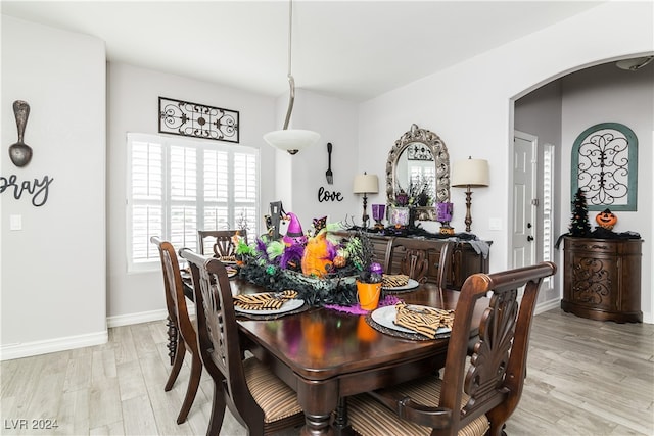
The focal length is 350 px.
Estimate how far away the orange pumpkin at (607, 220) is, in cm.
400.4
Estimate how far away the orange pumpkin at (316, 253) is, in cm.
175.6
